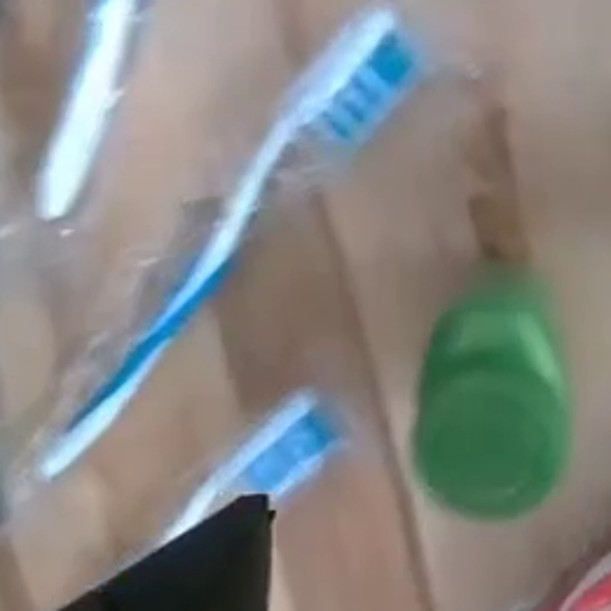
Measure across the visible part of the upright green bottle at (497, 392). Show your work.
Actual size ≈ 2.1 cm
Edges: (420, 392), (567, 392)
Size in pixels = 567 - 420 = 147 px
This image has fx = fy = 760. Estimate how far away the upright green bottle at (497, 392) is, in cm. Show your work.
Depth = focal length × actual size / size in pixels = 760 × 2.1 / 147 = 10.9 cm
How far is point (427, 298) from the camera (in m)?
0.200
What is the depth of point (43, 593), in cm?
24.2
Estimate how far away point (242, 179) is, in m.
0.195
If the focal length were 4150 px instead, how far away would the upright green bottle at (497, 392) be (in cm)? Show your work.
Depth = focal length × actual size / size in pixels = 4150 × 2.1 / 147 = 59.3 cm
